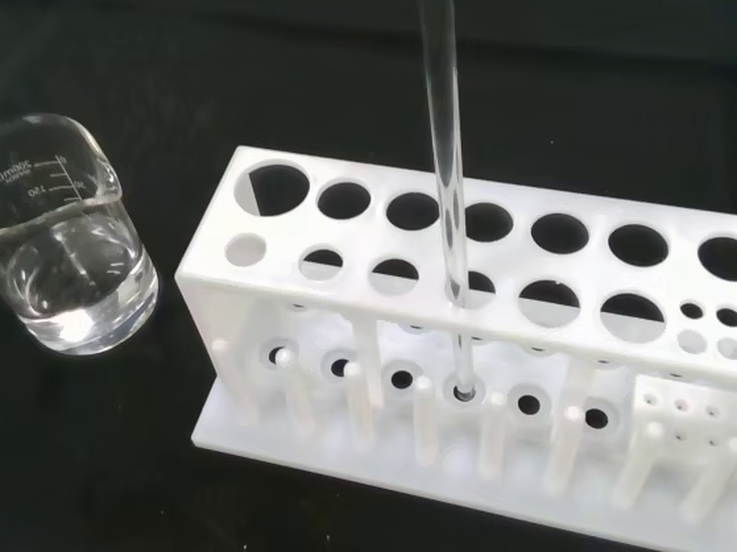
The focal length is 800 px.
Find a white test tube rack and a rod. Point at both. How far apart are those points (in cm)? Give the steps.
White test tube rack: pixel (658, 401), depth ≈ 33.7 cm
Rod: pixel (444, 131), depth ≈ 21.3 cm
Gap across the image ≈ 13.9 cm
Depth gap = 33.7 − 21.3 = 12.4 cm
Total distance = √(gap across the image² + depth gap²) = √(13.9² + 12.4²) = 18.6 cm
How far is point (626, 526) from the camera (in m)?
0.318
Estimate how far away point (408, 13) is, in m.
0.535
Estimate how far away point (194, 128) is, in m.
0.482
